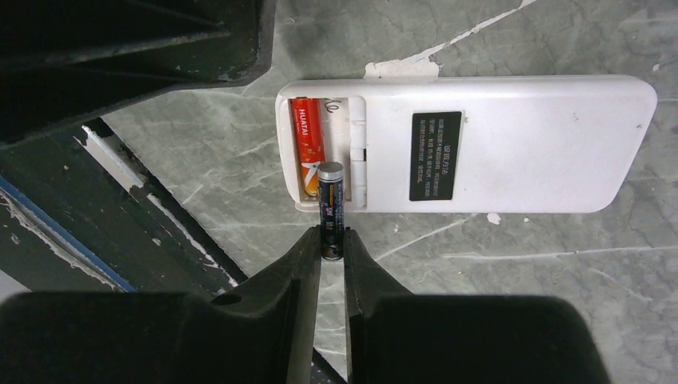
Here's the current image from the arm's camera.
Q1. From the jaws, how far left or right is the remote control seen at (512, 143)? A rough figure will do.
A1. Right by 7 centimetres.

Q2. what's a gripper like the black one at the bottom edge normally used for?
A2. It's used to grasp and move objects.

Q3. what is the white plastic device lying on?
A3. a grey marbled surface

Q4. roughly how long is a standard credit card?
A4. A standard credit card is about 8.6 cm long.

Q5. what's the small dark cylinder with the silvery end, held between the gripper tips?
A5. a battery

